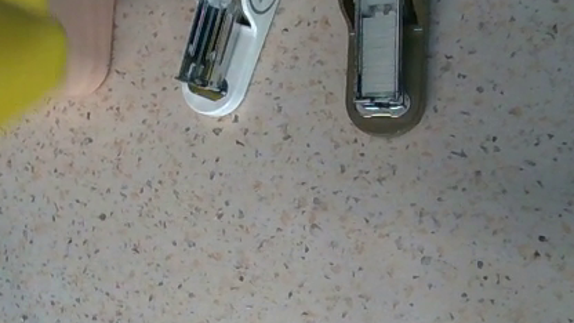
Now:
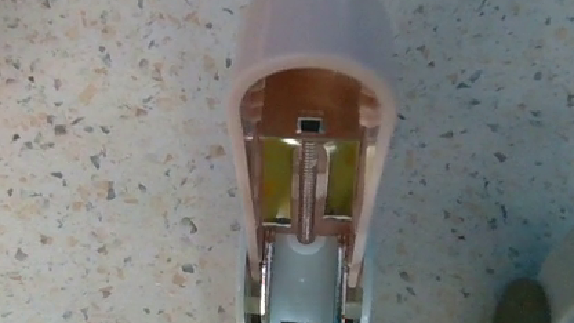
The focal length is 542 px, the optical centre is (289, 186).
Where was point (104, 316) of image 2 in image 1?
[155, 47]
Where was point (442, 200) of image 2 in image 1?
out of view
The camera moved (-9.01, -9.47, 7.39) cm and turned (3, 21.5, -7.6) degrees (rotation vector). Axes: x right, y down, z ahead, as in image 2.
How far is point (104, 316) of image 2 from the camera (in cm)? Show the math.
Same point in image 1: (155, 47)
Lens distortion: small
Corrected for the turn = (155, 47) rotated by (-3, -21.5, 7.6) degrees = (-68, 21)
Parallax in y = 21 − 316 = -295 px
Pixels from centre = 21 − 186 = -165 px
Depth = (focal length × move down − pixels from centre × move ahead) ÷ parallax = (542 × (-9.47) − (-165) × 7.39) ÷ (-295) = (-5132.74 − (-1219.35)) ÷ (-295) = -3913.39 ÷ (-295) = 13.3 cm
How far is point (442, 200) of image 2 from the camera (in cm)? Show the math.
Same point in image 1: out of view, so can't triangulate
Estimated depth ≈ 13.2 cm
